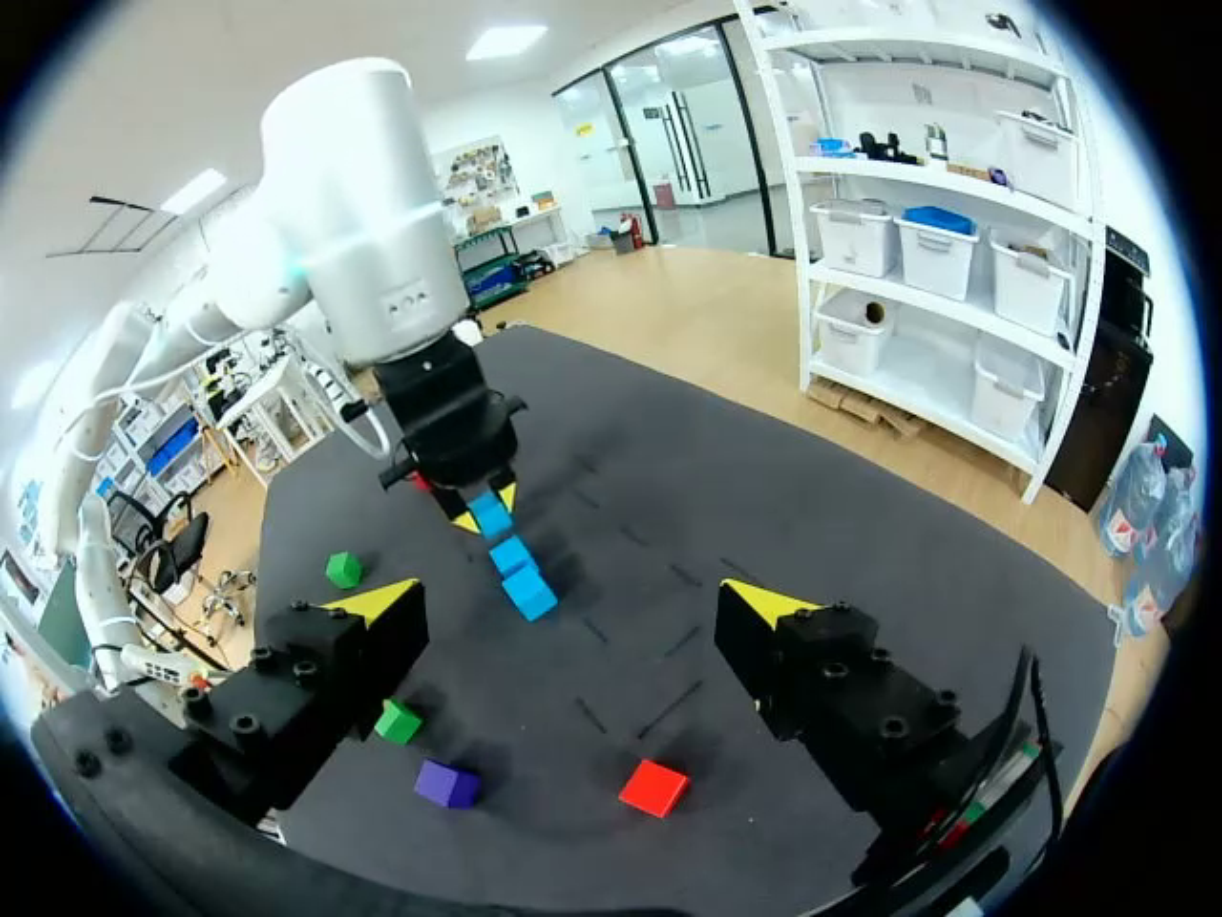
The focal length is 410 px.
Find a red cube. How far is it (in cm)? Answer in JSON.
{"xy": [655, 788], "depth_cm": 16.7}
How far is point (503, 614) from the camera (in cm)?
32.9
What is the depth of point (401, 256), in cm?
18.8
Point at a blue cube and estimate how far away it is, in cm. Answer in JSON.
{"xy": [527, 591], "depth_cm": 30.9}
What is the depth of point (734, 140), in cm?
263.4
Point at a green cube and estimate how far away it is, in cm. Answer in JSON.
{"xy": [396, 725], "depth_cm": 23.2}
